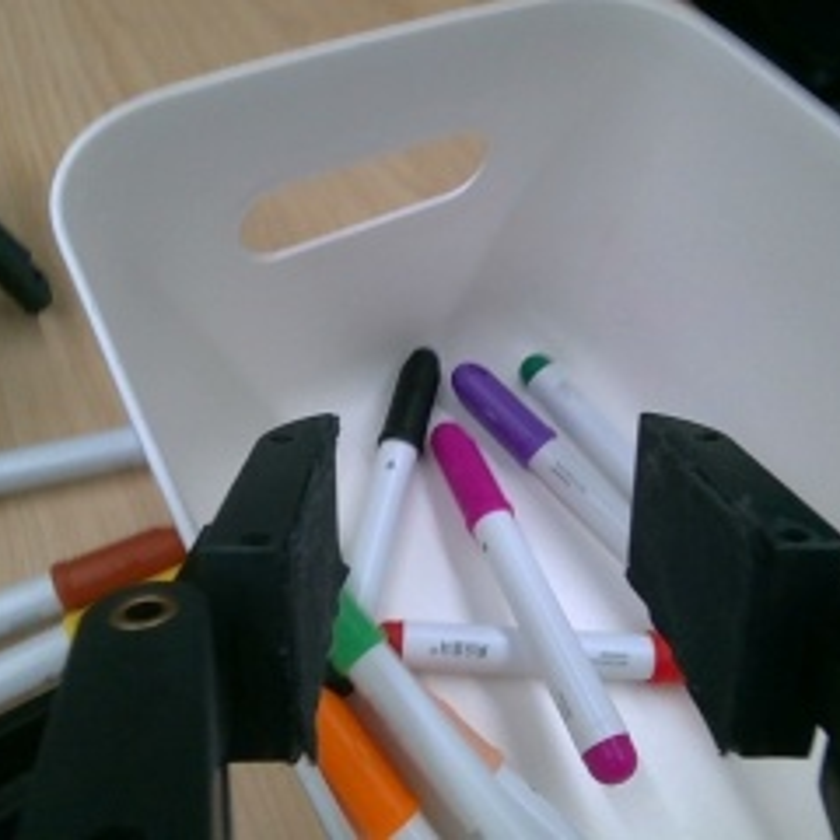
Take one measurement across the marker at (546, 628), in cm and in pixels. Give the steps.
Actual size: about 13.2 cm
Edges: (443, 421), (621, 778)
Apparent size = sqrt((621 - 443)^2 + (778 - 421)^2) = 399 px
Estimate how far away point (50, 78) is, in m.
0.388
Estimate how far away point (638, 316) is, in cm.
27.5
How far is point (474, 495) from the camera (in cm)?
26.7
